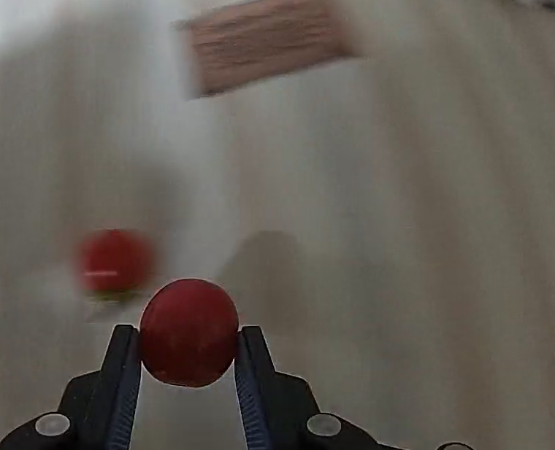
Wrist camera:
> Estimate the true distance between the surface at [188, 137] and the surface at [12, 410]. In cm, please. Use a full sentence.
The Euclidean distance from the surface at [188, 137] to the surface at [12, 410] measures 13.7 cm.
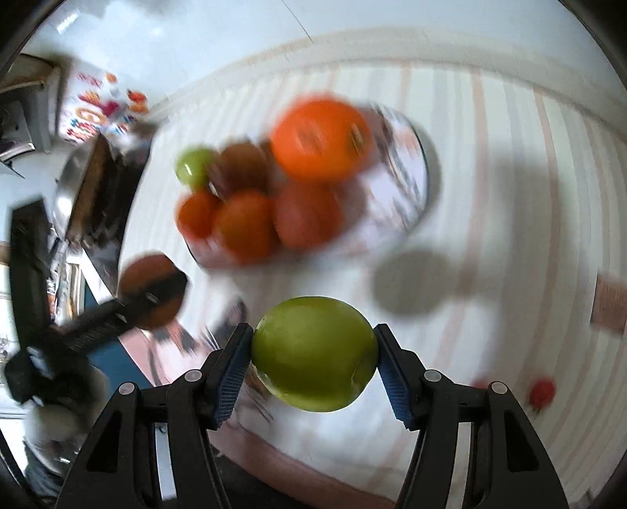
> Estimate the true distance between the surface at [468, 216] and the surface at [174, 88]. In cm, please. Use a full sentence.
The Euclidean distance from the surface at [468, 216] to the surface at [174, 88] measures 55.5 cm.
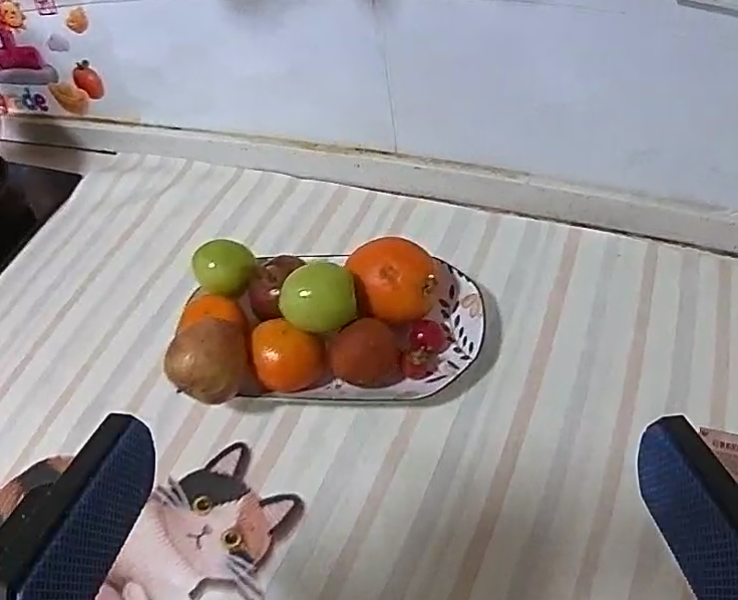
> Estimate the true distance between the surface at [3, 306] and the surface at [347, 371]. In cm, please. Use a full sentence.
The Euclidean distance from the surface at [3, 306] to the surface at [347, 371] measures 45.1 cm.
